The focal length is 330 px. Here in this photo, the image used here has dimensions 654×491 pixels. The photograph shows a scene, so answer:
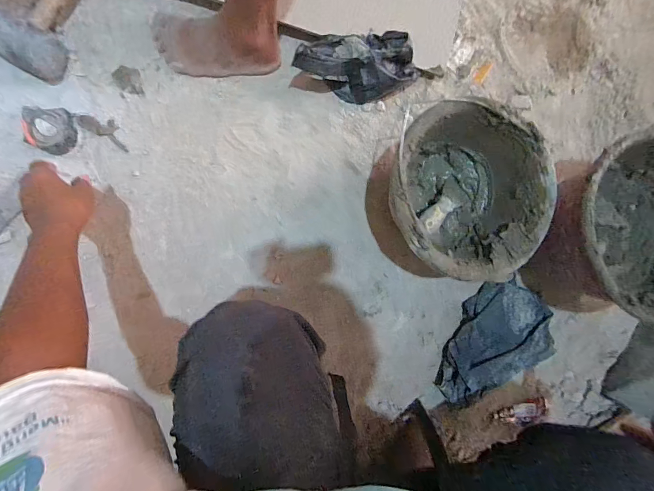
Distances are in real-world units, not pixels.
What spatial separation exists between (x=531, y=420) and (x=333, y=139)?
2.267 feet

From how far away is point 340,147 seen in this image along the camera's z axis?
62.7cm

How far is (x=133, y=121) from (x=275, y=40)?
28.6cm

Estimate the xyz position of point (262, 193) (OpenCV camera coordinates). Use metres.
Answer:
(-0.119, -0.095, 0.618)

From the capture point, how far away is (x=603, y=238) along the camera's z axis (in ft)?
1.82

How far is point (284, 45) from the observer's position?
23.34 inches

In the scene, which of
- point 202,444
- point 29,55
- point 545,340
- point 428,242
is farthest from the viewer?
point 545,340

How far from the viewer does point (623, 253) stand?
1.867 feet

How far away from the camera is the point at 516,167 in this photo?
0.52 m

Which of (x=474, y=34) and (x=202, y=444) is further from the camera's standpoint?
(x=474, y=34)

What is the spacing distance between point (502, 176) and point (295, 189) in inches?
13.91

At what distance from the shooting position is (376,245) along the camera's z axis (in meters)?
0.63

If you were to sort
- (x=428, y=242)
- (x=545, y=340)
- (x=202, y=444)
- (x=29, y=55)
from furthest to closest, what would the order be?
(x=545, y=340) > (x=29, y=55) > (x=428, y=242) > (x=202, y=444)

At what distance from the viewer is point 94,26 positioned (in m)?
0.58

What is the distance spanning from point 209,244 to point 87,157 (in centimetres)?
25.4

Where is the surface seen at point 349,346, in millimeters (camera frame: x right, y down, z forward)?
(44, 195, 647)

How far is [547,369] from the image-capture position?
683 mm

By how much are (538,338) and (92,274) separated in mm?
822

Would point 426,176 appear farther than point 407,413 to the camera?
No

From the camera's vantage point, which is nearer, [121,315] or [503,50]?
[121,315]

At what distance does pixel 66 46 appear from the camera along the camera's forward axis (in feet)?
1.84

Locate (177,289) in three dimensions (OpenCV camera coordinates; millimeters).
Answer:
(-272, 79, 609)

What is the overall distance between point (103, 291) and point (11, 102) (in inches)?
14.16
